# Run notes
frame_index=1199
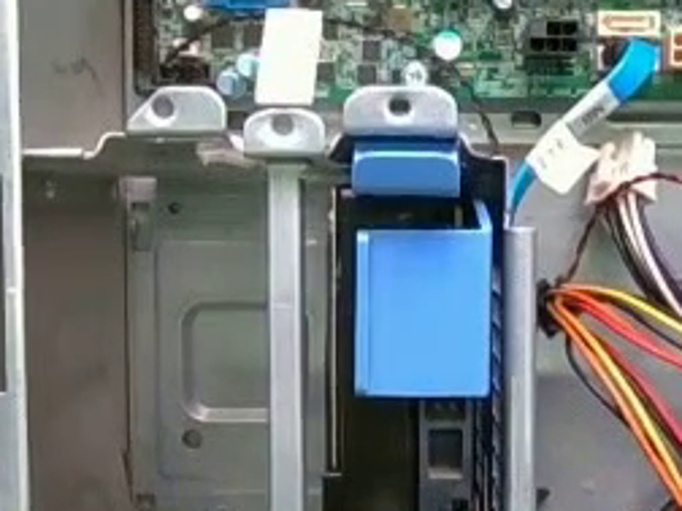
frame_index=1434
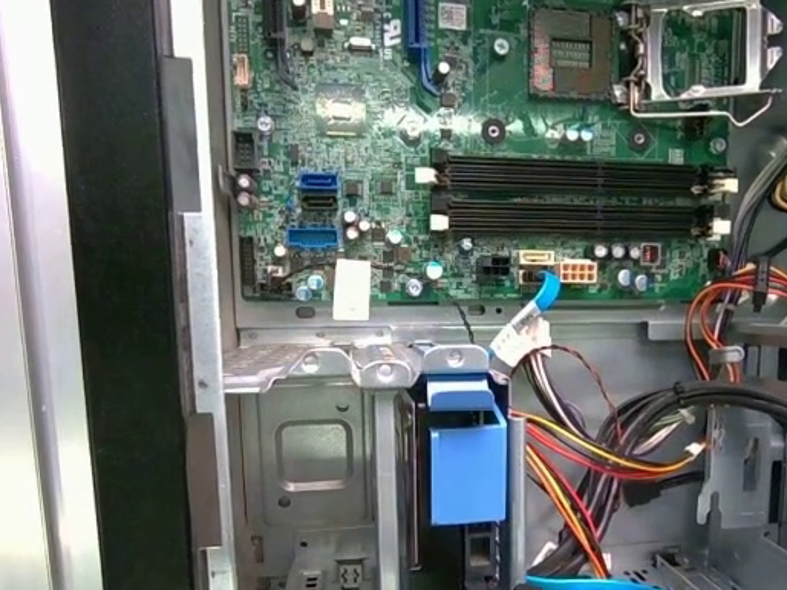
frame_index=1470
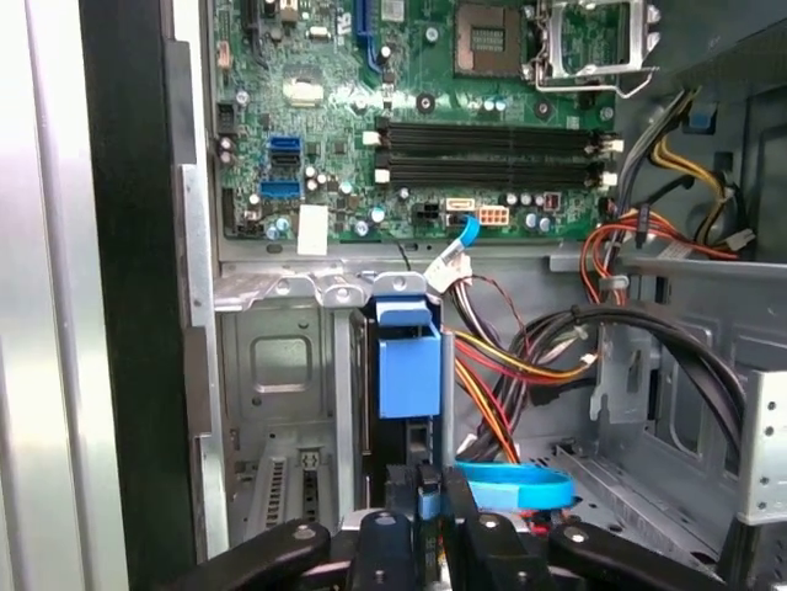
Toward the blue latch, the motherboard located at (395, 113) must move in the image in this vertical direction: down.
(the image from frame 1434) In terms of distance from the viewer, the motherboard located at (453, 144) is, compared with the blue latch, farther.
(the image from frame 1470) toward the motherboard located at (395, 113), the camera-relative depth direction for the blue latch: farther
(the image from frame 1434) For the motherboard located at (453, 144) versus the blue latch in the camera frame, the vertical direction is up.
